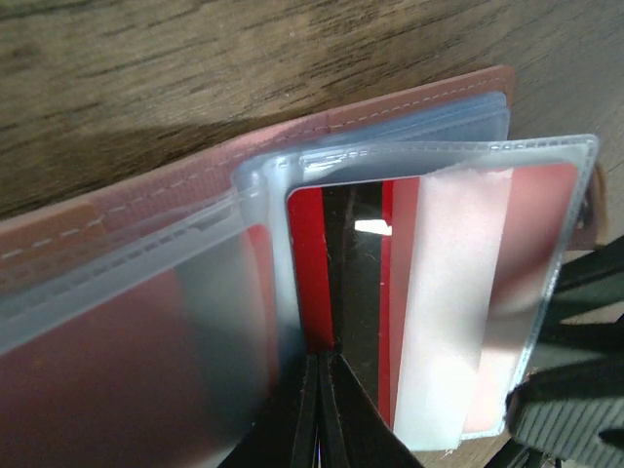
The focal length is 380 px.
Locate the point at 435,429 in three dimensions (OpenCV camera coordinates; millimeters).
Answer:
(33, 53, 104)

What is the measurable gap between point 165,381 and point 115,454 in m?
0.016

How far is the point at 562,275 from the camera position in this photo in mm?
91

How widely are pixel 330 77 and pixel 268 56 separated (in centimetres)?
1.3

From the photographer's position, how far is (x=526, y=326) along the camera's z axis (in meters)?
0.091

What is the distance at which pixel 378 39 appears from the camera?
0.073m

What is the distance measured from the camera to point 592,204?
0.314ft

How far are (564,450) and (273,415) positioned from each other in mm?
62

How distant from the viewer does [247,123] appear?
2.55 inches

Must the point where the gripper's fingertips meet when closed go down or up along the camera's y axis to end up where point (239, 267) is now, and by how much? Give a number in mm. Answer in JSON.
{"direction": "up", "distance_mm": 29}

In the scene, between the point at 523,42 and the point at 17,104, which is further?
the point at 523,42

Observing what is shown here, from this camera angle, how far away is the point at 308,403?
0.224 ft

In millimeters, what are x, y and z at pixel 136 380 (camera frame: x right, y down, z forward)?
(-30, 24, 64)

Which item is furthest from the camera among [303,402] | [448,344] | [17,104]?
[448,344]

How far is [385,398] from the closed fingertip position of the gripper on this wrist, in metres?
0.019

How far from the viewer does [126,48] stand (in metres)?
0.051

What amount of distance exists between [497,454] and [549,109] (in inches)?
10.29

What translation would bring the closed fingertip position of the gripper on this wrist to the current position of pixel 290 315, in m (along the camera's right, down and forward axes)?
(-0.006, -0.018, -0.015)

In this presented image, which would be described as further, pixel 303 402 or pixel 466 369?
pixel 466 369

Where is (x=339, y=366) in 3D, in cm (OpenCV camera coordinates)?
(0.5, 2.8, 8.3)

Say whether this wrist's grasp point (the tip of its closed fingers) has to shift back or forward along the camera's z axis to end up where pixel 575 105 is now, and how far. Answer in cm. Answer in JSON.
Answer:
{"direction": "forward", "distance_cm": 3.5}

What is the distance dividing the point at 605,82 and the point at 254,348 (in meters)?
0.152

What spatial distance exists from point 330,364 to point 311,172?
4.2cm

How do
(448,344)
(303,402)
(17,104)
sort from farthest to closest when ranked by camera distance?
(448,344) > (303,402) > (17,104)

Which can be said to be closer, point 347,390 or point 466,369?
point 347,390

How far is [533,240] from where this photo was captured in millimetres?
79

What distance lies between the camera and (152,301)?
0.200ft
